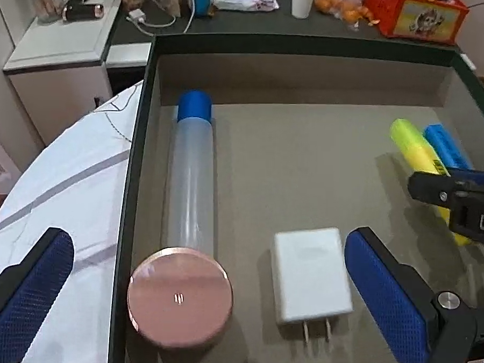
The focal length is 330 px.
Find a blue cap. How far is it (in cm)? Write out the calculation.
Location: (194, 106)
Endpoints: (178, 105), (211, 106)
Apparent size = sqrt((211 - 178)^2 + (106 - 105)^2) = 33 px
True size ≈ 2.4 cm
Depth = focal length * true size / apparent size = 330 * 2.4 / 33 = 24.0 cm
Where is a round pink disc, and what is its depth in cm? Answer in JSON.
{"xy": [180, 299], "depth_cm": 12.4}
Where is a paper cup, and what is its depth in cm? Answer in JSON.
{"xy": [303, 0], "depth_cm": 89.7}
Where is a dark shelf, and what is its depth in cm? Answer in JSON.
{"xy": [268, 18], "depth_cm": 93.2}
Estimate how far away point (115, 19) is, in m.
0.890
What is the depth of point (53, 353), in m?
0.145
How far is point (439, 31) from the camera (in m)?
0.867
